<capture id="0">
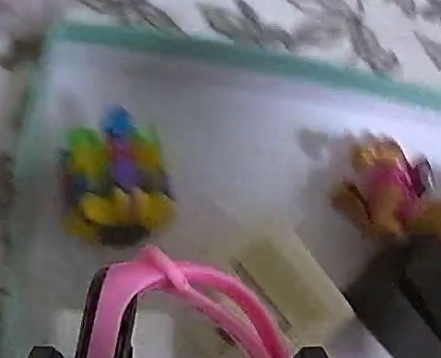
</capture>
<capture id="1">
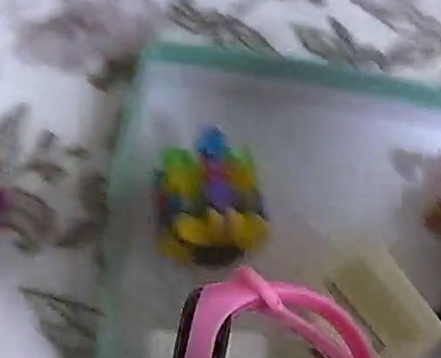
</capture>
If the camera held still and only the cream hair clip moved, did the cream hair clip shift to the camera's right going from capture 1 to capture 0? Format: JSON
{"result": "no"}
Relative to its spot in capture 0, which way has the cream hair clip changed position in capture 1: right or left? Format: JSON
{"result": "right"}
